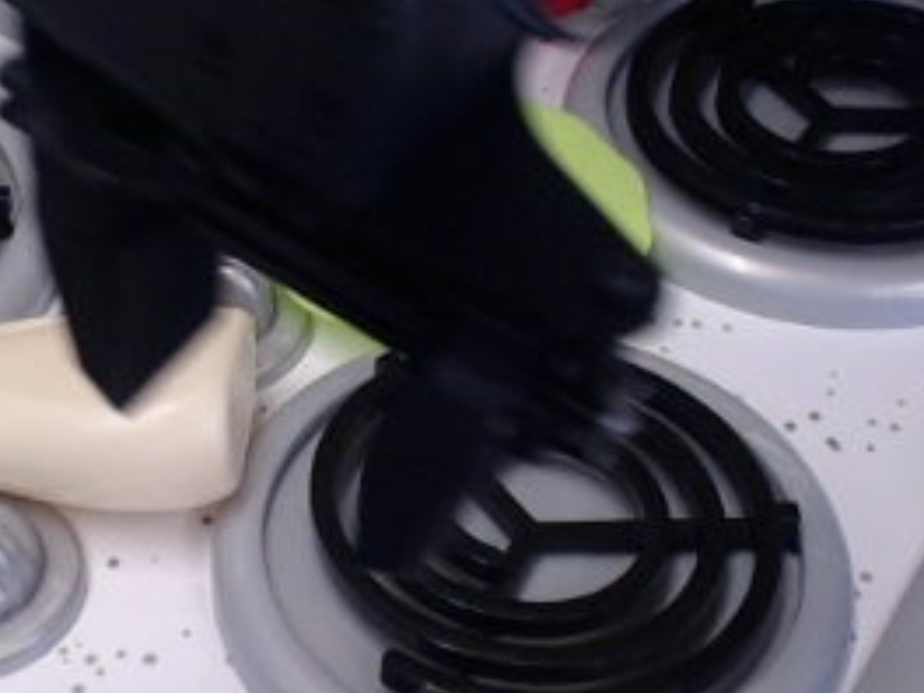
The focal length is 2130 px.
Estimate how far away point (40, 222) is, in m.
0.300
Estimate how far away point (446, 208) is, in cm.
26.4
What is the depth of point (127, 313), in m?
0.313
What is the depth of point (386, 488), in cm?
29.1
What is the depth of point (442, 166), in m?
0.268
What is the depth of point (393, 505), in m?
0.293
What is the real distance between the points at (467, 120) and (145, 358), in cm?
7.6
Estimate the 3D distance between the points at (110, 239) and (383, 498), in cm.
5.2
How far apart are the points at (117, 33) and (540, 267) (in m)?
0.066
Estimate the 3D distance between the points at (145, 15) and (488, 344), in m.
0.064
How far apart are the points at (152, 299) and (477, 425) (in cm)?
6.8
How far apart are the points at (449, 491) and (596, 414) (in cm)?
2.5
